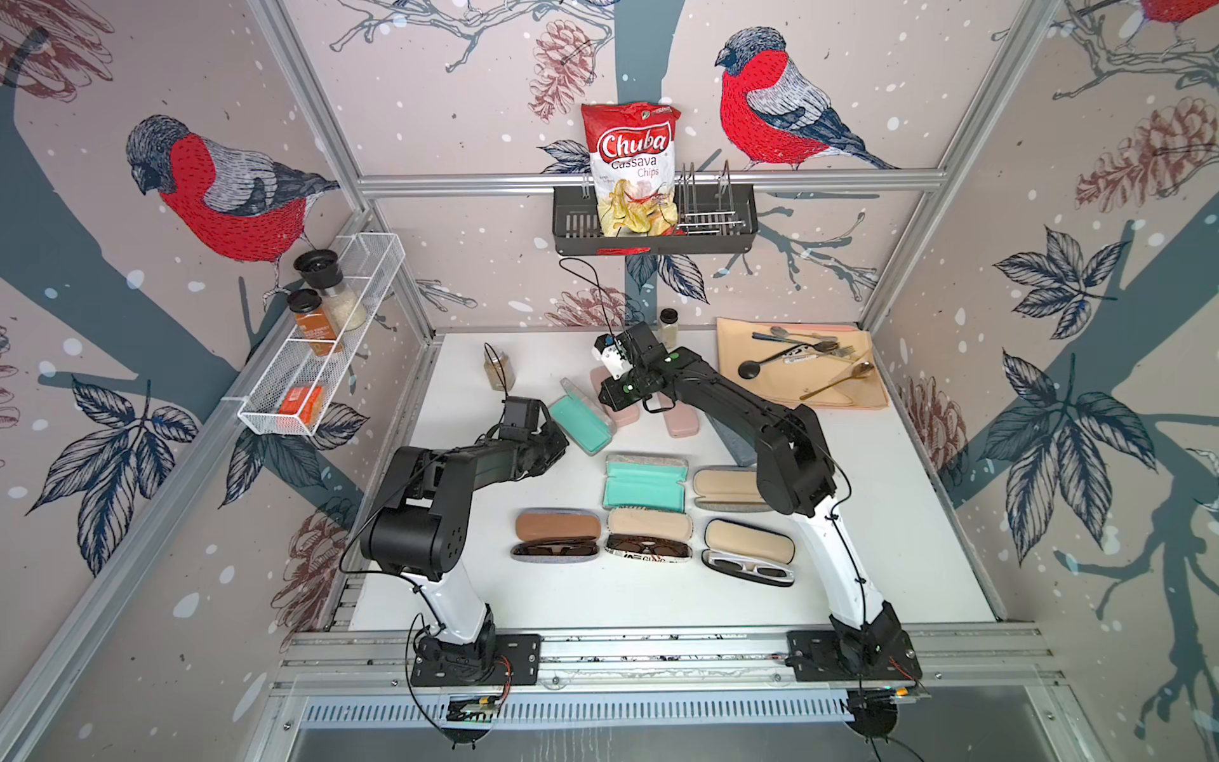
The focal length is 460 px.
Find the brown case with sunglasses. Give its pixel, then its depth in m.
(548, 534), 0.894 m
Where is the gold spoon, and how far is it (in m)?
(864, 368), 1.112 m
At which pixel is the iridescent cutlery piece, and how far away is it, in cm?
(775, 338), 120.4 cm
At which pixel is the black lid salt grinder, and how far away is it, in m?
(319, 268), 0.728 m
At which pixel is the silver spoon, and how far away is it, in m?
(776, 331), 1.209 m
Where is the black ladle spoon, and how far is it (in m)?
(748, 369), 1.140 m
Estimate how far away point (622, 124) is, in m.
0.829
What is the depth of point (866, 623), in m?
0.640
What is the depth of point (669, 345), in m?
1.181
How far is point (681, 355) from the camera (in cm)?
75.8
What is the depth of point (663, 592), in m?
0.815
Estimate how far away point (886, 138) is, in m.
0.915
